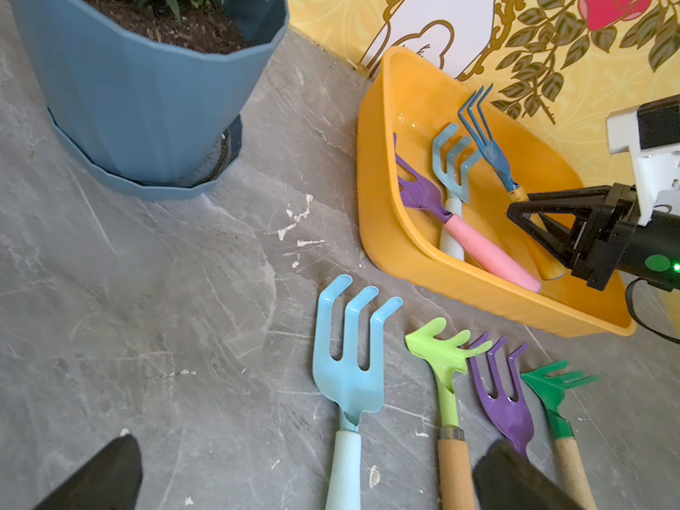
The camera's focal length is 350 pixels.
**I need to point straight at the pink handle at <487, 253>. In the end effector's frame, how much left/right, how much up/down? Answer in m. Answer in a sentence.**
The in-plane displacement from the gripper axis to the pink handle at <487, 253> amounts to 0.186m to the right and 0.067m down.

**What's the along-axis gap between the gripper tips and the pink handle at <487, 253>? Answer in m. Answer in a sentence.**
The remaining forward travel before the fingers are even with the pink handle at <487, 253> is 0.255m.

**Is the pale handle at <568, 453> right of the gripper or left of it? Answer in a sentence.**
Relative to the end effector, the pale handle at <568, 453> falls on the right.

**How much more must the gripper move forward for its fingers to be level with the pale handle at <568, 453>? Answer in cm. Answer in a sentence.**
In the gripper's forward direction, the gap from the tips to the pale handle at <568, 453> measures 15.9cm.

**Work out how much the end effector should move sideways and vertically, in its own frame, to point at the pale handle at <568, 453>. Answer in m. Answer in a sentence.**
To center the pale handle at <568, 453> on the tool axis, the gripper moves 0.254m to the right and 0.220m down.

